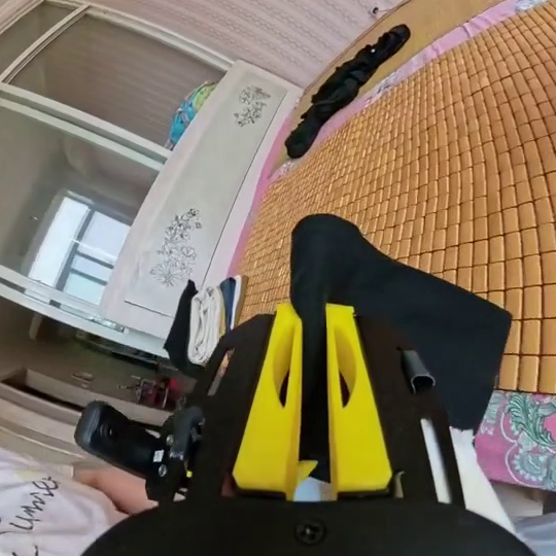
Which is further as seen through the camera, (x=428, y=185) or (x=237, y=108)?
(x=237, y=108)

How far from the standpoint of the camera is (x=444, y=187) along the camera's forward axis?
0.404 metres

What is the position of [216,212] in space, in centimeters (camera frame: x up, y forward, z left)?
(31.6, 137.5, 29.8)

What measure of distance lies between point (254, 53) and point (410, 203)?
173.6cm

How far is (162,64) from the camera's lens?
64.45 inches

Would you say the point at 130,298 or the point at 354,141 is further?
the point at 130,298

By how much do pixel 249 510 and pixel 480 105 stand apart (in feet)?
1.980

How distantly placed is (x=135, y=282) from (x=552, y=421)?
1346 millimetres

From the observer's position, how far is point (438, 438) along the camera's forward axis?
0.189 ft

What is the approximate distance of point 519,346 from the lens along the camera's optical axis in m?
0.221

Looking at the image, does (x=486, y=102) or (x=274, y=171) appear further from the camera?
(x=274, y=171)

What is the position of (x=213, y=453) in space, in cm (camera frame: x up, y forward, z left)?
(-4.1, 6.1, 1.6)

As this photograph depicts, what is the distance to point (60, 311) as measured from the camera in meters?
1.094

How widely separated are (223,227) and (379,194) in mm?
945

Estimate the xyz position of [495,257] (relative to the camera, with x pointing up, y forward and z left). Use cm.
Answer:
(3.0, 28.2, -25.7)

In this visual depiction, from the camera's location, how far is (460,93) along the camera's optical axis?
0.438 metres

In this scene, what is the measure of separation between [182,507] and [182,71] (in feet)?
7.570

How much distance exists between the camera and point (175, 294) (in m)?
1.236

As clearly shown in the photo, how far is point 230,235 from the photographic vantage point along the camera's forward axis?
1379mm

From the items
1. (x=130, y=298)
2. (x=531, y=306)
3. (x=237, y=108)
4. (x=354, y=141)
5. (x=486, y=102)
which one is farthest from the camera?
(x=237, y=108)

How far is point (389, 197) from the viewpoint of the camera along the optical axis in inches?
20.56

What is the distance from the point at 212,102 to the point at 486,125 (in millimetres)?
1523

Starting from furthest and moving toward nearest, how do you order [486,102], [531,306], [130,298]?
[130,298] → [486,102] → [531,306]
